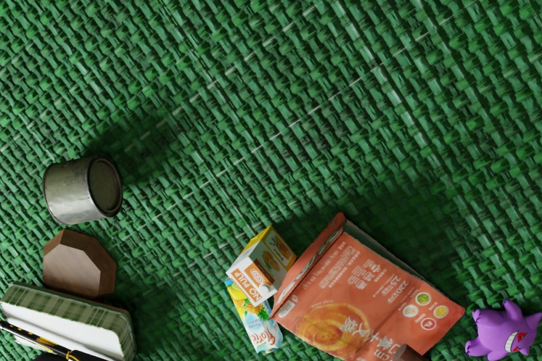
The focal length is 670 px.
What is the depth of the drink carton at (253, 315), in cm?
96.5
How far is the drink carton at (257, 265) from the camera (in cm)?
88.5
